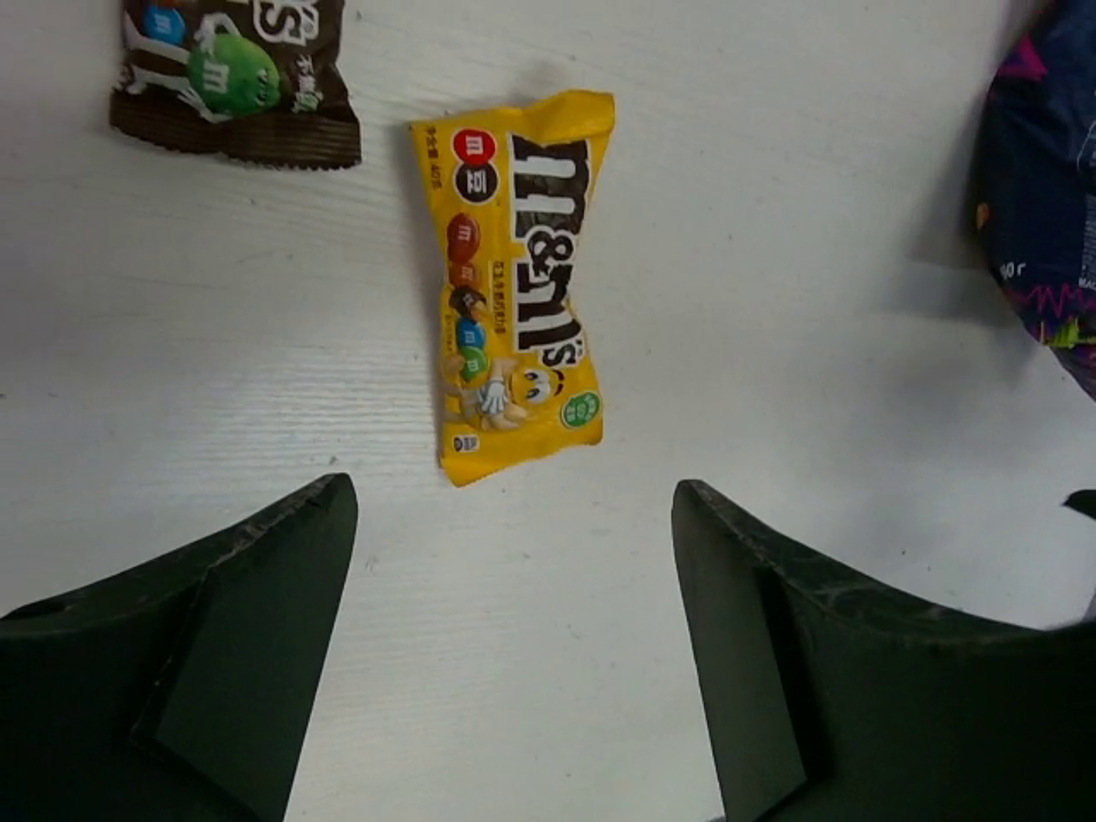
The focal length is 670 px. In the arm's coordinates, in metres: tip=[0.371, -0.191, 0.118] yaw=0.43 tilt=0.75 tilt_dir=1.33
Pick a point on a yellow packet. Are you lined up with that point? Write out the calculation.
Yellow packet: at (514, 285)
Spot straight below the gripper: (378, 387)
Offset right in the image ≈ 0.036 m
Offset up in the image ≈ 0.036 m
Image right, in the arm's axes = (cos(yaw), sin(yaw)) = (cos(0.43), sin(0.43)) = (0.909, 0.417)
Image up, in the arm's axes = (-sin(yaw), cos(yaw)) = (-0.417, 0.909)
Move = offset right * image right + offset up * image up = 0.036 * (0.909, 0.417) + 0.036 * (-0.417, 0.909) = (0.018, 0.048) m
Target = tip + move = (0.371, -0.191) + (0.018, 0.048) = (0.389, -0.143) m
Length of the move = sqrt(0.018^2 + 0.048^2) = 0.051 m
Lined up (within 0.02 m)? 0.051 >= 0.02, so no
